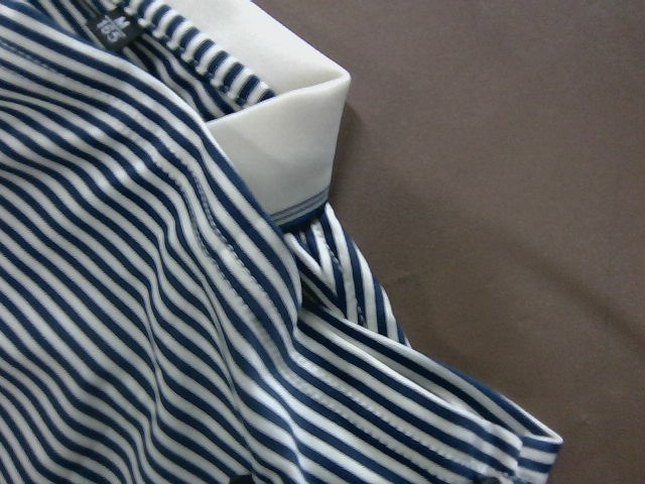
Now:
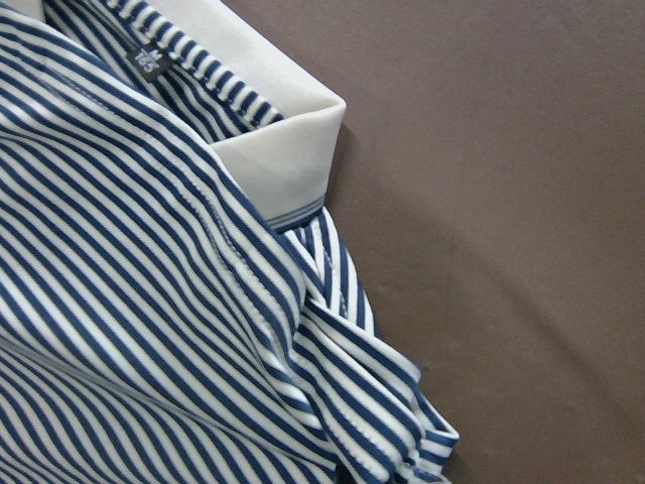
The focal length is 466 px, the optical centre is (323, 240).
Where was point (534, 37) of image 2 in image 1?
out of view
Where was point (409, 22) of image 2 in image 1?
out of view
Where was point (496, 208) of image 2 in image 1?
out of view
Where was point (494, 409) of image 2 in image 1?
out of view
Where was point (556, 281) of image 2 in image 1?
out of view
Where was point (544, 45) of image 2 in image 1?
out of view
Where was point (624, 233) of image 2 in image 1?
out of view
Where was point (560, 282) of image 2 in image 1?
out of view
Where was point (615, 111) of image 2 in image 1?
out of view
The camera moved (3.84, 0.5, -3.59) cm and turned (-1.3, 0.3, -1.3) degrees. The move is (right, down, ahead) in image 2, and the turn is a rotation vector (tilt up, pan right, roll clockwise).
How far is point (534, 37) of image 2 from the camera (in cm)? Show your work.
In image 1: out of view, so can't triangulate
Depth by eye ≈ 18.4 cm
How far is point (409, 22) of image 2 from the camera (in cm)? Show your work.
In image 1: out of view, so can't triangulate
Depth by eye ≈ 18.8 cm
